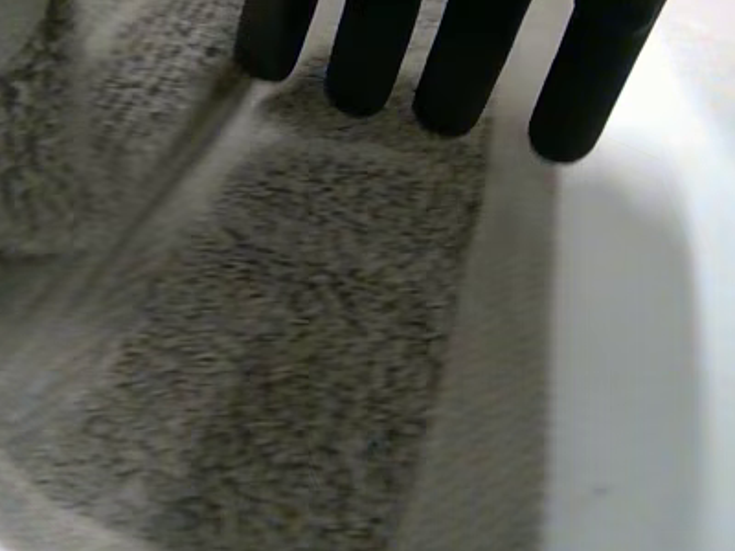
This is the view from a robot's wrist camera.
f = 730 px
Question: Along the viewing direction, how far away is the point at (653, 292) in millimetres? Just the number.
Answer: 150

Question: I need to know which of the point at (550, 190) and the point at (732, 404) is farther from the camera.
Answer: point at (550, 190)

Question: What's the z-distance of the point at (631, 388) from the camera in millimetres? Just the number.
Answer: 132

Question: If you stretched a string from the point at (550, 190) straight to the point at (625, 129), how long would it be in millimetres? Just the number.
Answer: 43

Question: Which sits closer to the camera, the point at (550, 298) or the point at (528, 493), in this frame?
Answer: point at (528, 493)

